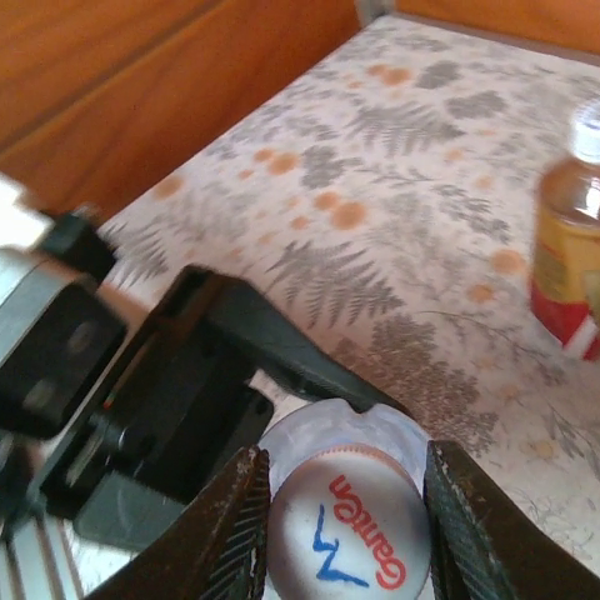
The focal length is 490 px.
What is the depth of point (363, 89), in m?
0.654
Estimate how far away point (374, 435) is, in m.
0.122
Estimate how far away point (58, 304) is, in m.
0.116
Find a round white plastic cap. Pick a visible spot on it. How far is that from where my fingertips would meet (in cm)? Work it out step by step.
Where the fingertips would meet: at (345, 467), depth: about 9.6 cm
Round white plastic cap: at (349, 536), depth: about 8.5 cm
Ahead = object depth - fingertip depth = 8.5 - 9.6 = -1.1 cm
Right of the fingertips: about 0.0 cm
Down from the fingertips: about 0.9 cm
Total distance = sqrt(ahead^2 + right^2 + down^2) = sqrt((-1.1)^2 + 0.0^2 + 0.9^2) = 1.4 cm
